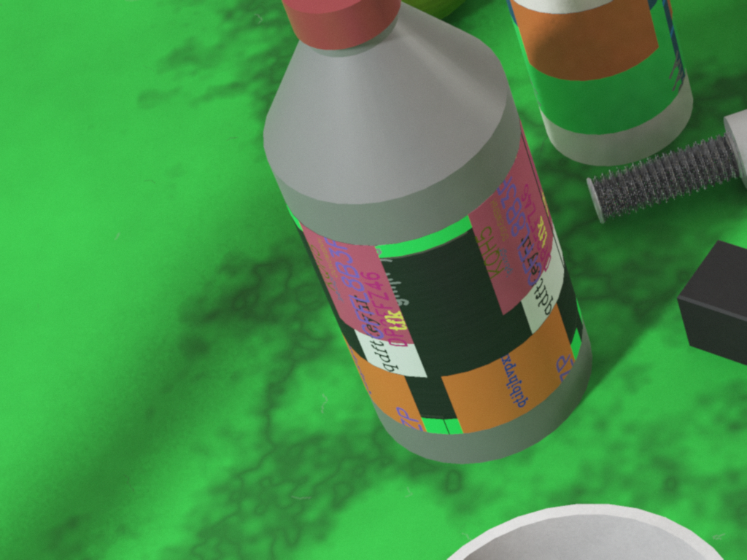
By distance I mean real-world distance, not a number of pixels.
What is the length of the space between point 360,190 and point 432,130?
2.5 cm

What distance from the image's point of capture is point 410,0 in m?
0.818

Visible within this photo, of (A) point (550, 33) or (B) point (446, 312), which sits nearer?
(B) point (446, 312)

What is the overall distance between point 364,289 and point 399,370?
36mm

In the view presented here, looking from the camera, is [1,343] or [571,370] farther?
[1,343]

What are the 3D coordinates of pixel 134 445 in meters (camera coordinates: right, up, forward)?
(-0.076, -0.053, 0.754)

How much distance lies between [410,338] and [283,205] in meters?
0.150

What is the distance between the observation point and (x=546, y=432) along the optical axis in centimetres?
71.1

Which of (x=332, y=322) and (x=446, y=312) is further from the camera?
(x=332, y=322)

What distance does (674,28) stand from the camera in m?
0.762

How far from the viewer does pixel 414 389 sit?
69.0cm

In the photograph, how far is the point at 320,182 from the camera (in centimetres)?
63.4

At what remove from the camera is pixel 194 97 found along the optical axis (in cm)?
85.9

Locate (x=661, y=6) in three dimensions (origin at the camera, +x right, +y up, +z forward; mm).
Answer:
(91, 86, 747)

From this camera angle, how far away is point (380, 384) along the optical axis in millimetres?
699

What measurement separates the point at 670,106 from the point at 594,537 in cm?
24.2

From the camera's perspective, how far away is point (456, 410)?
2.275 feet
